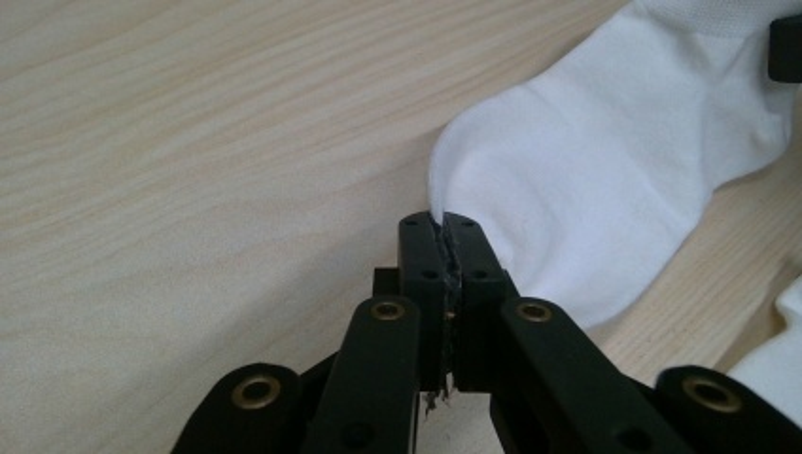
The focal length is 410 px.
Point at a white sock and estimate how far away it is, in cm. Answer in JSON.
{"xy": [583, 163], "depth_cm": 15.1}
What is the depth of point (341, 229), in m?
0.14
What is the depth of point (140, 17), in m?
0.15
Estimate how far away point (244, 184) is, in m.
0.14
